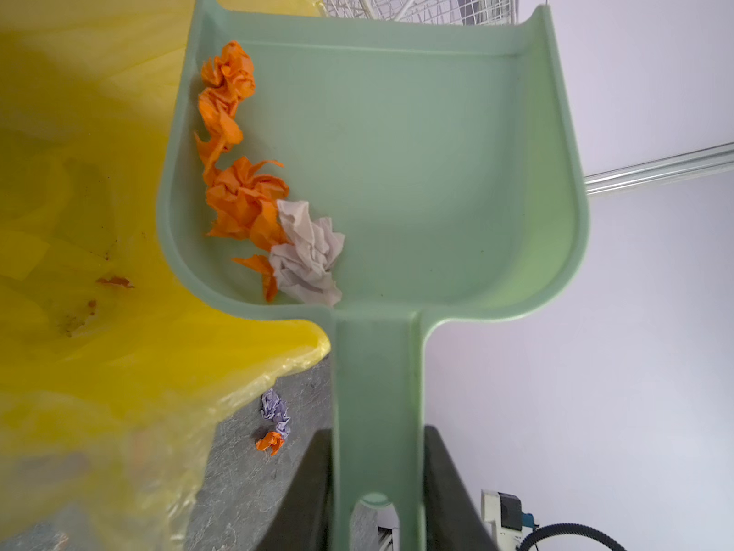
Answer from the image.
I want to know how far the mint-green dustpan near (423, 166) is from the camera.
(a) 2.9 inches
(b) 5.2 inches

(b)

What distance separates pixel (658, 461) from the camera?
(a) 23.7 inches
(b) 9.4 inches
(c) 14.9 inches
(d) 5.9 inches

(a)

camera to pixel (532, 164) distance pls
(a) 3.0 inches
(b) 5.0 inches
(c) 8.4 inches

(b)

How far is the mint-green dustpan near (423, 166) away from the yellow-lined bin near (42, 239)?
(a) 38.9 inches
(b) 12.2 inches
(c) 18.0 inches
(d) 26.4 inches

(b)

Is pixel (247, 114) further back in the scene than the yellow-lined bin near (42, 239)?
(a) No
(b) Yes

(a)

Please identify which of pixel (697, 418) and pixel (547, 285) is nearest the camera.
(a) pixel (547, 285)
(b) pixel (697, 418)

(a)

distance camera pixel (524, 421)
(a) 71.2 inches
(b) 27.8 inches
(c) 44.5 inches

(b)

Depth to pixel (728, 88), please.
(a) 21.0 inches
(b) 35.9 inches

(a)

